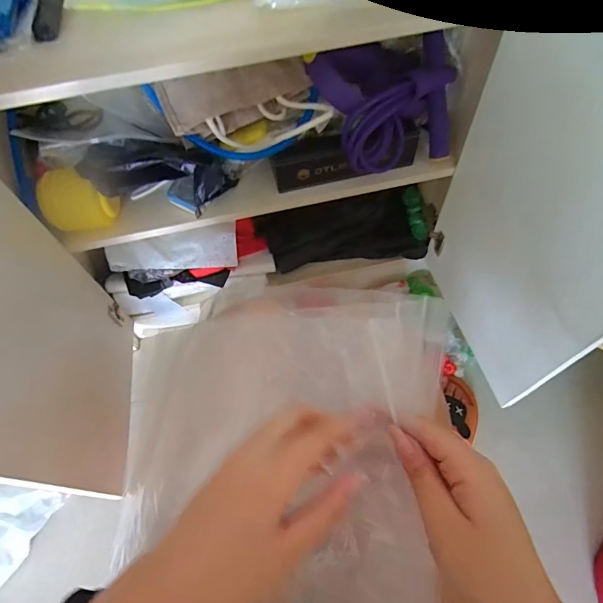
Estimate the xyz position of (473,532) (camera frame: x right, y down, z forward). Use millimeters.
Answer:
(98, 132, 231)

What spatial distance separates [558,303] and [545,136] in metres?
0.218

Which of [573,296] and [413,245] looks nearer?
[573,296]

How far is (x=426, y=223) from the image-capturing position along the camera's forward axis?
2.897 ft

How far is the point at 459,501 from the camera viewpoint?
240mm

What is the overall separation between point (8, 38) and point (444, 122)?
0.625 meters

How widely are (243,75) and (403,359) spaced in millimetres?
496

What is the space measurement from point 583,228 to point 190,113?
0.541 m

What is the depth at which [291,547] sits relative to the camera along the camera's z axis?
0.223m

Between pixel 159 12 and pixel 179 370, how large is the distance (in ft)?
1.462

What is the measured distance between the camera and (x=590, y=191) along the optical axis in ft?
1.504

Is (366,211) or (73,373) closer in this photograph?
(73,373)

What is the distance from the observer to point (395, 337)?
0.311m

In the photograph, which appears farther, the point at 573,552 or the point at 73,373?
the point at 573,552

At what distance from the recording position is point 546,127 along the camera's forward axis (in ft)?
1.649

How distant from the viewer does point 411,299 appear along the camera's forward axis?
0.312 meters

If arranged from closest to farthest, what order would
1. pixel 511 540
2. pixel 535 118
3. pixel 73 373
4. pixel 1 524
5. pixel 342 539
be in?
pixel 511 540, pixel 342 539, pixel 535 118, pixel 73 373, pixel 1 524

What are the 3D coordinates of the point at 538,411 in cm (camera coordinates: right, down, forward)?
(51.7, 24.1, 88.4)

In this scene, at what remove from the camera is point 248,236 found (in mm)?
881

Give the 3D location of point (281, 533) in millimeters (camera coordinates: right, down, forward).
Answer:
(-11, 127, 221)

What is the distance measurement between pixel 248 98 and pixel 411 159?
0.977ft

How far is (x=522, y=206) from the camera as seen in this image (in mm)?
588

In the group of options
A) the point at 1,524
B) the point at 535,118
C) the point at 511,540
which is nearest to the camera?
the point at 511,540
